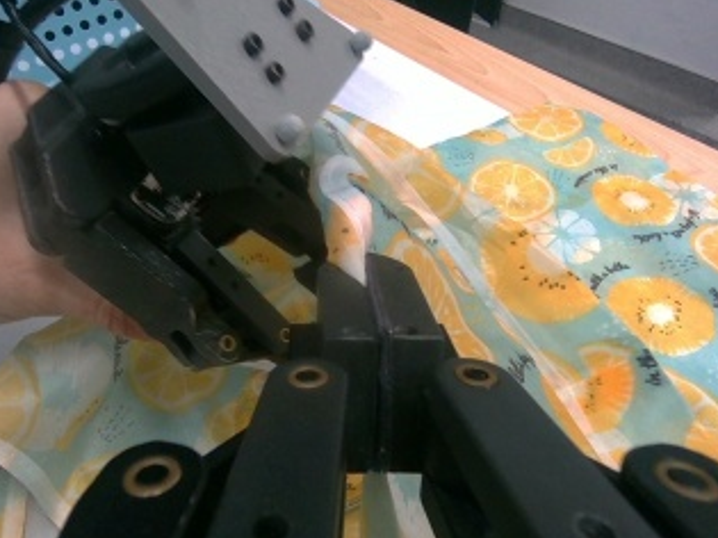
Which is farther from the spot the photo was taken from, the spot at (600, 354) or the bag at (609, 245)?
the bag at (609, 245)
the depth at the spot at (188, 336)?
137 millimetres
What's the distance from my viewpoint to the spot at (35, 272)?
143 millimetres
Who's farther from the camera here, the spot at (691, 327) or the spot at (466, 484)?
the spot at (691, 327)
